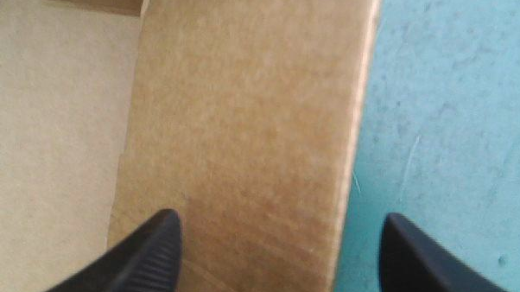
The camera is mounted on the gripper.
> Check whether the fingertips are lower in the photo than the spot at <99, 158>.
yes
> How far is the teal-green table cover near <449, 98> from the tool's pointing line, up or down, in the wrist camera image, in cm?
up 1.4 centimetres
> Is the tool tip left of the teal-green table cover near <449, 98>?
yes
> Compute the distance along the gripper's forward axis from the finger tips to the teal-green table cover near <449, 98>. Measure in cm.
9.6 centimetres
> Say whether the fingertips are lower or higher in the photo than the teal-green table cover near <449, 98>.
lower
